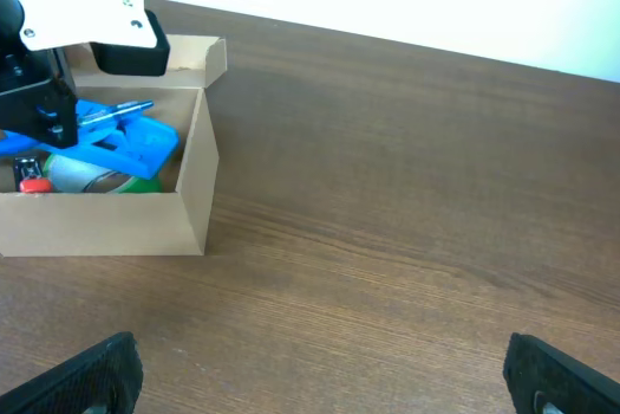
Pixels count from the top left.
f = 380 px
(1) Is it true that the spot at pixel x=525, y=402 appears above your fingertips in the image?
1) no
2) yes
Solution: 1)
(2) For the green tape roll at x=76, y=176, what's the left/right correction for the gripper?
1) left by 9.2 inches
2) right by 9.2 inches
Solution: 1)
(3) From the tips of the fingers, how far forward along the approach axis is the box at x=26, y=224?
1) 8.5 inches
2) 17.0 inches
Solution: 1)
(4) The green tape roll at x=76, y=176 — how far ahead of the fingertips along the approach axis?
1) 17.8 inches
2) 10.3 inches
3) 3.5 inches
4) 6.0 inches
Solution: 2)
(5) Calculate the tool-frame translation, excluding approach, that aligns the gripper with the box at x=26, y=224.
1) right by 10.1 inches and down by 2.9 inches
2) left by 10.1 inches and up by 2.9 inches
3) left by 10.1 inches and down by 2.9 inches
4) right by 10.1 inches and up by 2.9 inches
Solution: 3)
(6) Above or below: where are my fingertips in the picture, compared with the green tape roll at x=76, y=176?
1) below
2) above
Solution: 1)
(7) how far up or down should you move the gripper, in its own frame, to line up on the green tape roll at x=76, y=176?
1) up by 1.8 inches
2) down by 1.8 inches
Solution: 2)
